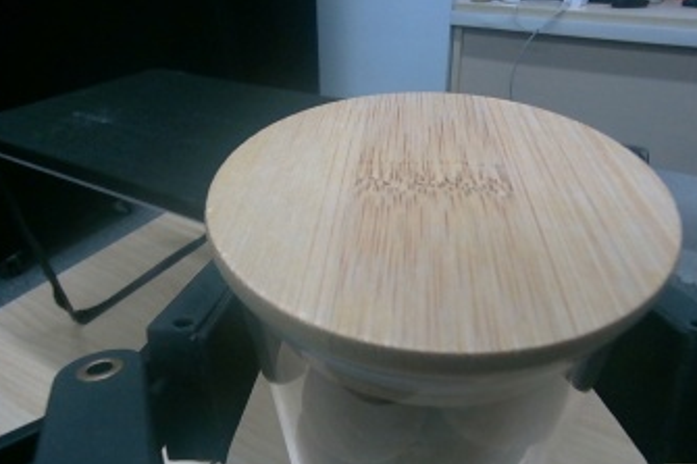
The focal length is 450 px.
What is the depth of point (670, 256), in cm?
6.1
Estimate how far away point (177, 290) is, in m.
0.516
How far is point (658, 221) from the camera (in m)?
0.067
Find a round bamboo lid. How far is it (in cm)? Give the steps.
Location: (446, 232)
Edges: (209, 233), (679, 233)
Span in the image = 679 - 209 = 470 px
Real span ≈ 6.8 cm
Depth = focal length × real span / span in the image = 450 × 6.8 / 470 = 6.5 cm
